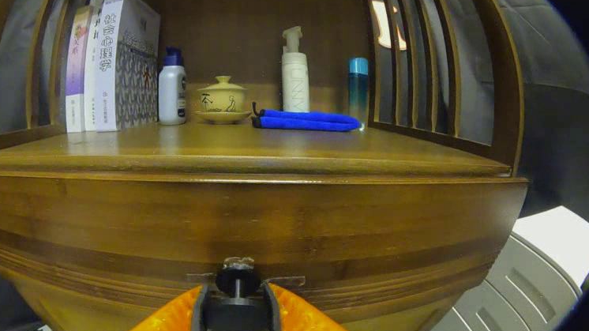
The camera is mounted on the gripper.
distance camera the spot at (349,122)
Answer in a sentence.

The depth is 33.8 cm.

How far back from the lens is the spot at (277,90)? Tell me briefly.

Estimated at 46.9 cm.

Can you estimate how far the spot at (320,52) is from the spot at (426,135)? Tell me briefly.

approx 27.4 cm

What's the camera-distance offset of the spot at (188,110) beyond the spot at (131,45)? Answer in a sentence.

The spot at (188,110) is 14.4 cm farther back.

